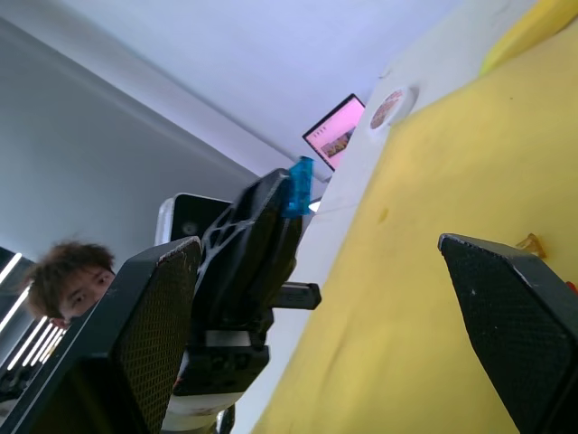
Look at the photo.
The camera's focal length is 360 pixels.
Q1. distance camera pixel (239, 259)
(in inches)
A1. 5.2 in

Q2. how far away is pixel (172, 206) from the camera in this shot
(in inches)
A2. 7.8 in

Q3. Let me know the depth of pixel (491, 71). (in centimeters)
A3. 39.8 cm

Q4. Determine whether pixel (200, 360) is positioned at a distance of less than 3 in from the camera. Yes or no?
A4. no

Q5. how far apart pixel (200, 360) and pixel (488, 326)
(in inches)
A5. 4.2 in

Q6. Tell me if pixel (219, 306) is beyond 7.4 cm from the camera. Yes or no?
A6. yes

